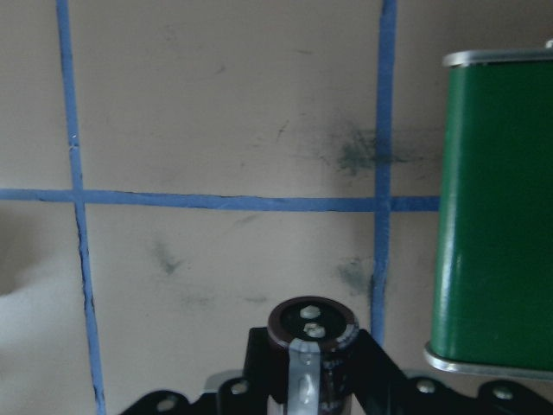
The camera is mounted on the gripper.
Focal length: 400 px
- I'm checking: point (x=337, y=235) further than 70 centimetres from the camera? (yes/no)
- no
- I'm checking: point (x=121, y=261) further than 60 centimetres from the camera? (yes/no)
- no
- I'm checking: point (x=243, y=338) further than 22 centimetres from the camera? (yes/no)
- yes
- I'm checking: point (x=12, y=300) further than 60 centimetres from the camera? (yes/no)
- no
